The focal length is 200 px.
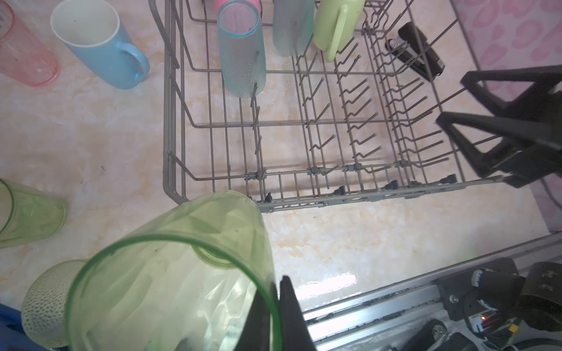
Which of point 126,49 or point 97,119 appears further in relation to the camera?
point 97,119

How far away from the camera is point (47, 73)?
35.0 centimetres

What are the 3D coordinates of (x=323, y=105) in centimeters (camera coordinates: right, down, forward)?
(11.0, -14.5, 43.3)

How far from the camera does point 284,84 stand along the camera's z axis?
0.43m

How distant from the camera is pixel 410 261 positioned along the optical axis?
1.279 ft

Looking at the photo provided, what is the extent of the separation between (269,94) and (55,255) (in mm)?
435

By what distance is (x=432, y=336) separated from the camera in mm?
342

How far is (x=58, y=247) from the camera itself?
0.29 metres

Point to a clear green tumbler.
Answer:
(170, 273)

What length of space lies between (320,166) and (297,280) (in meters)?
0.20

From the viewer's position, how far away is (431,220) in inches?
16.47

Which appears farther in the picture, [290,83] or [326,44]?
[290,83]

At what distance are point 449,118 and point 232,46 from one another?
0.28 metres

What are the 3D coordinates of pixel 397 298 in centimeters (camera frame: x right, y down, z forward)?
(23.3, 21.7, 36.8)

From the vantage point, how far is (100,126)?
0.34 metres

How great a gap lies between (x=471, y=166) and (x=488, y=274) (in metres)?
0.31

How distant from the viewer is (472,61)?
1.846ft

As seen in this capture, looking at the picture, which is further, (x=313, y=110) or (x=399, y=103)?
(x=399, y=103)
